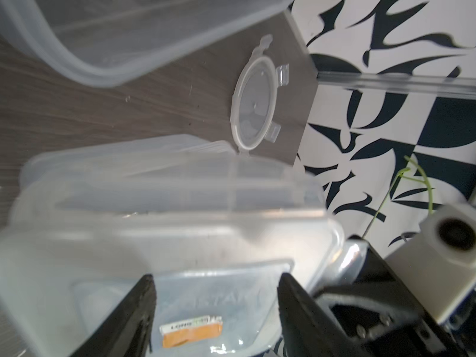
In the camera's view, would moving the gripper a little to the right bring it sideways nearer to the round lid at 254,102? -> yes
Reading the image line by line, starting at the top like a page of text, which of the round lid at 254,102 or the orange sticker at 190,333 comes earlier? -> the round lid
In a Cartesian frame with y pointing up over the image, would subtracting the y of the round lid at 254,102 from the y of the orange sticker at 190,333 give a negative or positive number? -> negative
